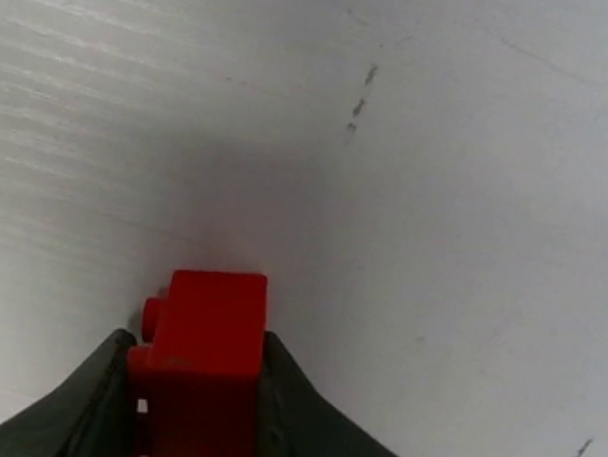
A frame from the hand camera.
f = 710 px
### farther from camera: point (448, 364) or point (317, 434)?
point (448, 364)

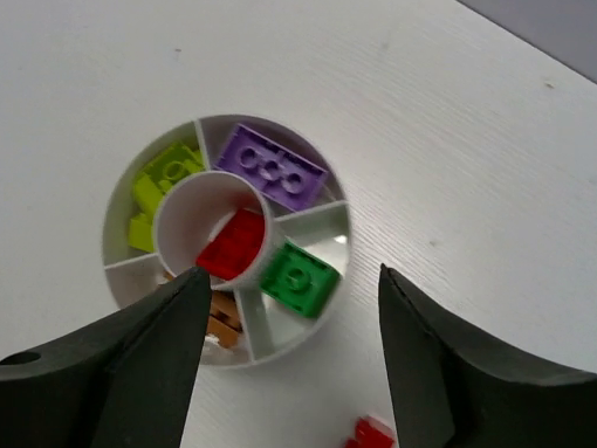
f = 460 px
### farther from camera: point (31, 123) or point (273, 319)?
point (31, 123)

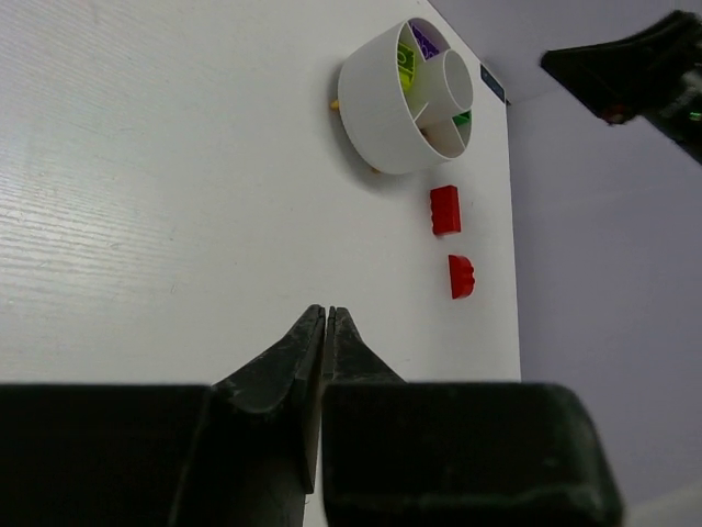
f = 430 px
### farther from camera: point (341, 272) or point (419, 200)?
point (419, 200)

